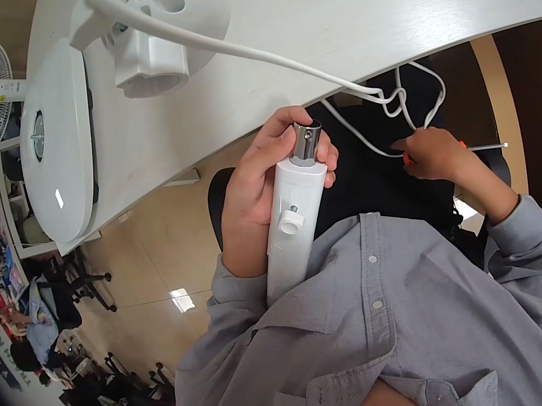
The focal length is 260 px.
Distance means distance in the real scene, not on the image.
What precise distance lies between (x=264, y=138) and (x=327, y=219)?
0.707ft

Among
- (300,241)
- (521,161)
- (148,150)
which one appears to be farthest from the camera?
(521,161)

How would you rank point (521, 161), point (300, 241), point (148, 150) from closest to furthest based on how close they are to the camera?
1. point (300, 241)
2. point (148, 150)
3. point (521, 161)

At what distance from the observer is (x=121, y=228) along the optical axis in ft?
4.785

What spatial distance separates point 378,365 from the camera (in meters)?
0.171

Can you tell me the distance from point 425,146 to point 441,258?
0.539ft

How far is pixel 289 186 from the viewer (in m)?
0.232

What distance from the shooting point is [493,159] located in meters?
0.350

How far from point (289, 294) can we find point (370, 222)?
160mm

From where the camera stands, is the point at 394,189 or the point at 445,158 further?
the point at 394,189

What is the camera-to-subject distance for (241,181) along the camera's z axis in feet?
0.809

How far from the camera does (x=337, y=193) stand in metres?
0.458

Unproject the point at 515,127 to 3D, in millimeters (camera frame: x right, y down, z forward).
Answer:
(496, -141, 332)

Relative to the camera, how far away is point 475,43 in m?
0.302

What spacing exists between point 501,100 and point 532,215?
0.874 ft

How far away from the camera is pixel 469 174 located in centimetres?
25.7

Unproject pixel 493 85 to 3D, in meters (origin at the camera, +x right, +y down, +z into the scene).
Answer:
(0.422, -0.221, 0.317)

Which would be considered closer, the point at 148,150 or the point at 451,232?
the point at 148,150

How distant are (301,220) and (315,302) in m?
0.110

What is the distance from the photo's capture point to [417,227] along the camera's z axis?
1.123ft

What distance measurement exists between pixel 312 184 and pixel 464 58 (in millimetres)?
561

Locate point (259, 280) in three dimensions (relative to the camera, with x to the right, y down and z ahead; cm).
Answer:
(-1.9, 11.1, 35.9)
